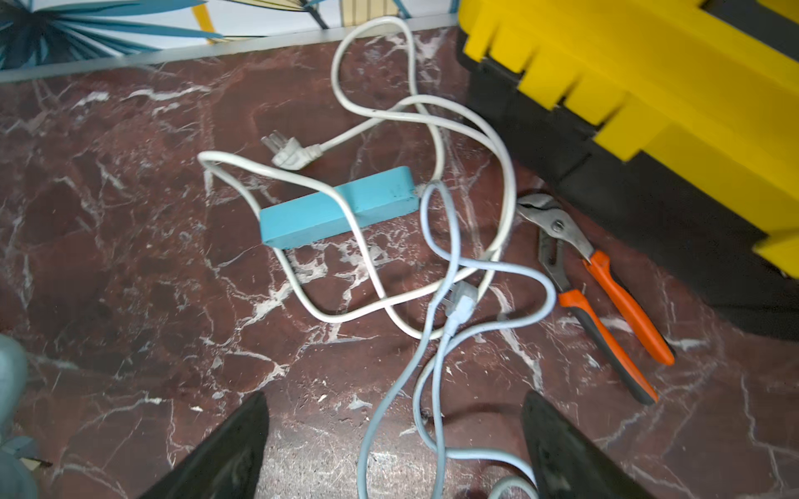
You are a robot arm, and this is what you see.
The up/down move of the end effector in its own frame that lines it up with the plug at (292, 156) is 3.1 cm up.
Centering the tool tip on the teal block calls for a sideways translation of 8.5 cm left.
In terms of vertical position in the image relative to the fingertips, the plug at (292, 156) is further up.
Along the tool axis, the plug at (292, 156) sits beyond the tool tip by 25.6 cm.
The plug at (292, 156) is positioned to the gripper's left.
